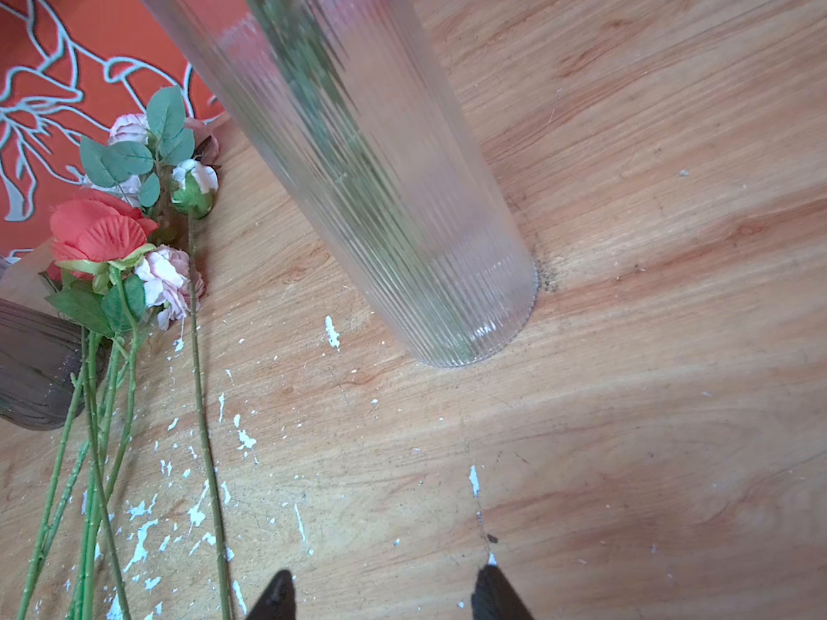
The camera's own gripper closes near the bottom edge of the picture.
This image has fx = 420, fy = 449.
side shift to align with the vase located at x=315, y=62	Left by 2.0 cm
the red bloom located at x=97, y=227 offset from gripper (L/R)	Left by 24.0 cm
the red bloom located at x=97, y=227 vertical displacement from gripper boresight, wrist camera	Up by 1.2 cm
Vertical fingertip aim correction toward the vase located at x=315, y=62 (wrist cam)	Up
